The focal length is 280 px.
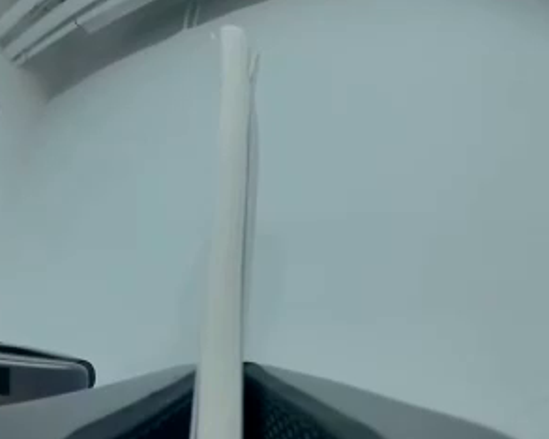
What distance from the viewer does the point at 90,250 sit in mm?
825

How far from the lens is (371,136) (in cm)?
74.4

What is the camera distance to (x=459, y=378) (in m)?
0.524

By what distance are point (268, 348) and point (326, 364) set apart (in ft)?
0.455

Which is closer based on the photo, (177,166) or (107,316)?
(107,316)

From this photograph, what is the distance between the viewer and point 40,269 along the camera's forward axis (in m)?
0.858

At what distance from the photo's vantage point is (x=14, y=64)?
1.073 metres

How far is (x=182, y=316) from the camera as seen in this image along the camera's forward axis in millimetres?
686

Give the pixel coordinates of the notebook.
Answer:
(231, 319)

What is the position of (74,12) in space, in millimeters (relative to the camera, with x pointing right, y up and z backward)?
(-909, 1009, -957)

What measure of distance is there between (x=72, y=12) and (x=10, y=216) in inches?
41.80

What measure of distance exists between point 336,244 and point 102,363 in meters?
0.742

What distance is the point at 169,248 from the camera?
0.760 meters

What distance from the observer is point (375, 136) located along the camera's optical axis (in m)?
0.742

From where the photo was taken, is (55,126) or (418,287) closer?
(418,287)

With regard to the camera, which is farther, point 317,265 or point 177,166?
point 177,166

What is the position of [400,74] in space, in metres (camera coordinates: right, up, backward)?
(0.385, 0.432, -0.782)

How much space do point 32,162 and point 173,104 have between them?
894mm
